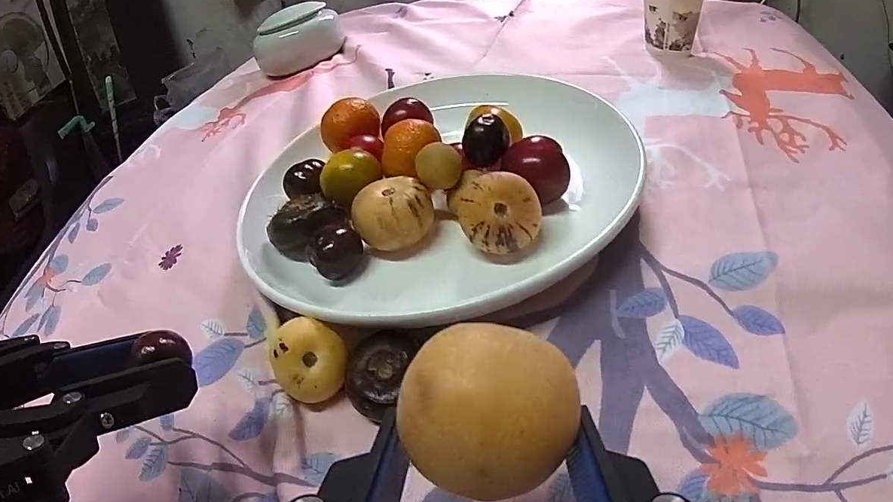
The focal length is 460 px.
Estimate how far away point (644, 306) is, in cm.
21.9
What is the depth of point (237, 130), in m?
0.446
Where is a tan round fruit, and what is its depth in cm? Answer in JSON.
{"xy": [488, 408], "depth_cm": 9.1}
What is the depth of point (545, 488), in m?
0.168
